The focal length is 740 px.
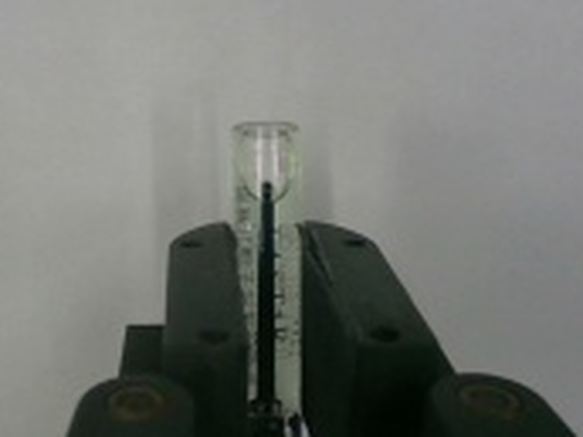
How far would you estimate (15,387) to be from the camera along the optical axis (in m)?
0.121

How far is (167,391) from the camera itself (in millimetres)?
68

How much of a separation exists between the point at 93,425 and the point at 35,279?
0.216 feet

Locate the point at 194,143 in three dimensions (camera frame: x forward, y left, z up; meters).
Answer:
(0.127, 0.017, 0.013)

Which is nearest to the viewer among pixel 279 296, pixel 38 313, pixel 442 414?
pixel 442 414

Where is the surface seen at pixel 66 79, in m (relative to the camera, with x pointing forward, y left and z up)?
(0.125, 0.039, 0.024)

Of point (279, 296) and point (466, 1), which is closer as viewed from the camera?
point (279, 296)

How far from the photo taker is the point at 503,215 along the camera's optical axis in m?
0.133

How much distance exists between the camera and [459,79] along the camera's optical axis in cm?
13.3

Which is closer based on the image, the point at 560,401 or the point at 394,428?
the point at 394,428

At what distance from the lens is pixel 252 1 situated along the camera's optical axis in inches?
5.10

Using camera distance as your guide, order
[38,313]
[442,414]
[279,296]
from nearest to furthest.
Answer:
[442,414] → [279,296] → [38,313]

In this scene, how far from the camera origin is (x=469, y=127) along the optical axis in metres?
0.133

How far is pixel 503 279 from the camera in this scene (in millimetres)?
132

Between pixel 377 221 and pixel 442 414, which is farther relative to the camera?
pixel 377 221

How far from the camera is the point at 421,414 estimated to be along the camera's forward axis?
7.7 centimetres

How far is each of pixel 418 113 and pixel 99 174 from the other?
0.185 feet

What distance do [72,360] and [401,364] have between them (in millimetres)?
68

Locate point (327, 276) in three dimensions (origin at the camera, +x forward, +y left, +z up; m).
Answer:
(0.087, -0.004, -0.007)

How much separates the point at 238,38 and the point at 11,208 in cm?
4.9

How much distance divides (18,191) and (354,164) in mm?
58

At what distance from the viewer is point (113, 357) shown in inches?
4.86

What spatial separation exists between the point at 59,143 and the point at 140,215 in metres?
0.019
